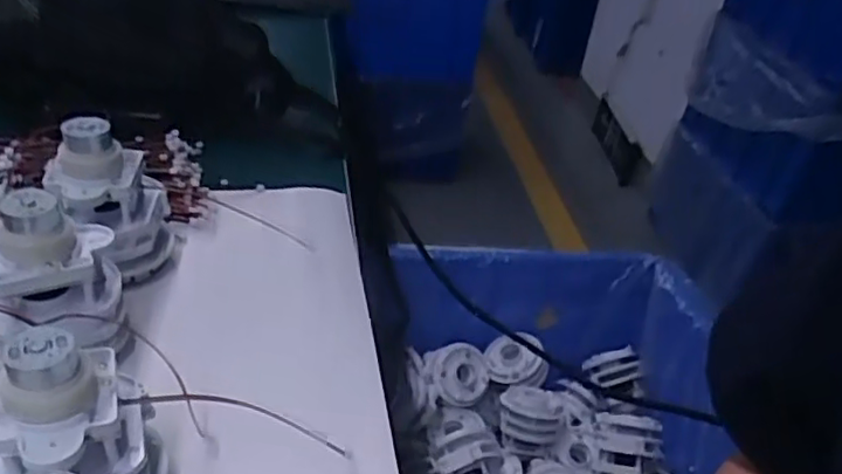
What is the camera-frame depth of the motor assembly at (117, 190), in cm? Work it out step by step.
Edge pixels: (60, 128), (171, 259)
Physical size parallel to the image plane ≈ 9.5 cm
Size in the image = √((171 − 60)² + (259 − 128)²) = 172 px
Focal length ≈ 730 px
Depth = focal length × physical size ÷ size in the image = 730 × 9.5 ÷ 172 = 40.3 cm
